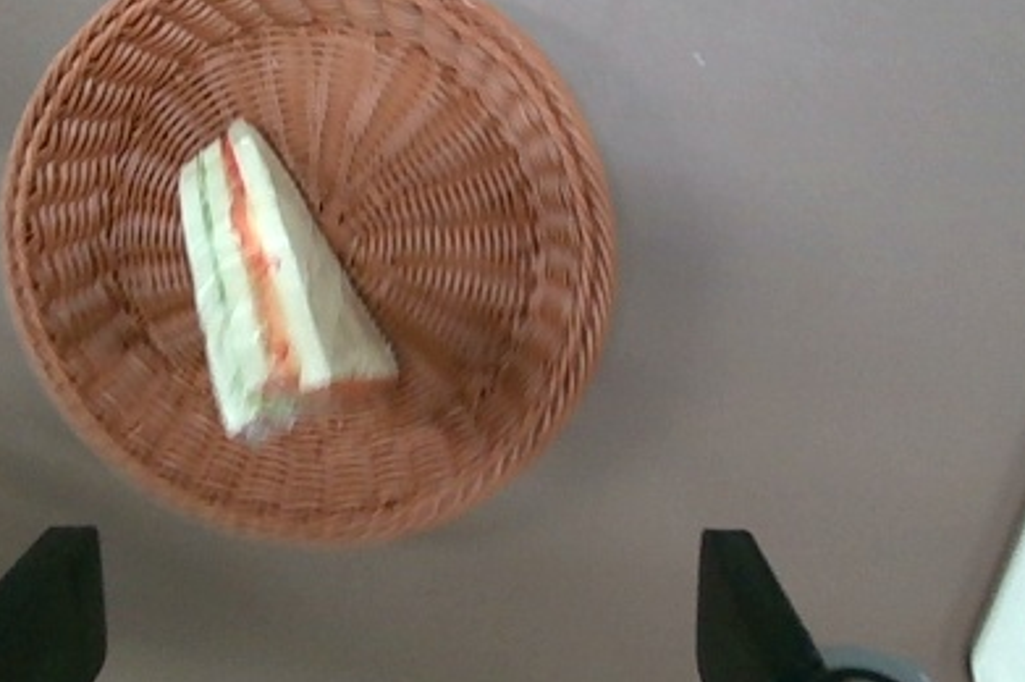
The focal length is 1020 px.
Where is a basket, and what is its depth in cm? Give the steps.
Position in the image: (478, 100)
Edge pixels: (1, 242), (614, 242)
Span in the image = 614 - 1 = 613 px
True span: about 29.1 cm
Distance = focal length * true span / span in the image = 1020 * 29.1 / 613 = 48.4 cm
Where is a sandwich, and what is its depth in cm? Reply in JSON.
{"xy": [273, 284], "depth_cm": 43.8}
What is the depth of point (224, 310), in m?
0.44
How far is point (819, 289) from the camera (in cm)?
52.9
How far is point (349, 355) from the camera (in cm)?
44.7
